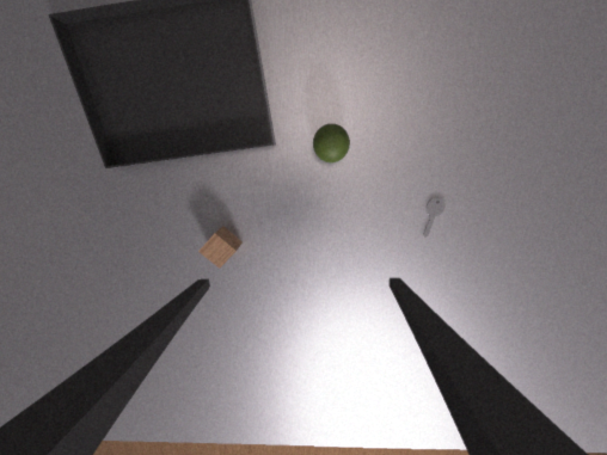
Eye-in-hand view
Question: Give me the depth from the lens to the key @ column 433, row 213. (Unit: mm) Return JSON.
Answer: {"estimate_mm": 338}

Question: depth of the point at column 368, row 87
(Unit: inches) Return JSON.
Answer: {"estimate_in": 12.1}

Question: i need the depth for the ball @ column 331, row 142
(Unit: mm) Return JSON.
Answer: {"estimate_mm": 287}

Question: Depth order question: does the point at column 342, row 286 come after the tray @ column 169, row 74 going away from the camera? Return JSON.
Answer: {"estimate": true}

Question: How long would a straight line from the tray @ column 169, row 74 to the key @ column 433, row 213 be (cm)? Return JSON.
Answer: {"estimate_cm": 33.2}

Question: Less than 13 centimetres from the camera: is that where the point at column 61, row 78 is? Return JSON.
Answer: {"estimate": false}

